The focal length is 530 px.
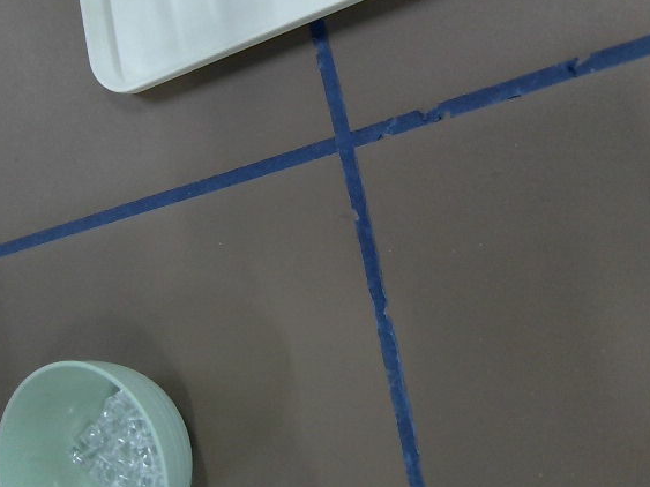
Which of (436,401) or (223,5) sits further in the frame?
(223,5)

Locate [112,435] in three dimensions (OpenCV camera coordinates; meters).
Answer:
(-0.145, 0.131, 0.371)

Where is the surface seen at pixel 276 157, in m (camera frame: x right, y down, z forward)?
(-0.031, -0.054, 0.337)

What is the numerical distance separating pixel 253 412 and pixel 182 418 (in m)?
0.055

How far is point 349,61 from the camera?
318 mm

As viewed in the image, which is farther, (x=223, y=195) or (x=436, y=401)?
(x=223, y=195)

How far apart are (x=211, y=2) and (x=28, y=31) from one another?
173 mm

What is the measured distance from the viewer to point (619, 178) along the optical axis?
263 millimetres

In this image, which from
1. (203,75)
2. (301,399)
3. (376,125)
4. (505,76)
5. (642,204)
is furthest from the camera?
(203,75)

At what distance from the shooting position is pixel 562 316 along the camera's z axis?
0.274m

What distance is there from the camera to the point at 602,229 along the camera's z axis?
26.7 centimetres

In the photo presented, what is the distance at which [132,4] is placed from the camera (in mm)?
378

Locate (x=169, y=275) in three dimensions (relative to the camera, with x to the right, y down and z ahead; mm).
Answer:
(-107, 22, 370)

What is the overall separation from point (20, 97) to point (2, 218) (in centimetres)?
9.7

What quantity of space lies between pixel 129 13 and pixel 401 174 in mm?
232

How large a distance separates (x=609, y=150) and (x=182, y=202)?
26.1cm

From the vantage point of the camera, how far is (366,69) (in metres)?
0.314

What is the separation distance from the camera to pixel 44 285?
0.415 meters

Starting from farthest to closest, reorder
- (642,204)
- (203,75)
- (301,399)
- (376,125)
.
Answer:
(203,75)
(301,399)
(376,125)
(642,204)

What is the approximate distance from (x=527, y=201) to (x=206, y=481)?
0.886ft

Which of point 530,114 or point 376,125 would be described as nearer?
point 530,114

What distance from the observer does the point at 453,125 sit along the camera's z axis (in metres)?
0.295

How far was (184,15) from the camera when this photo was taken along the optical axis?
14.19 inches
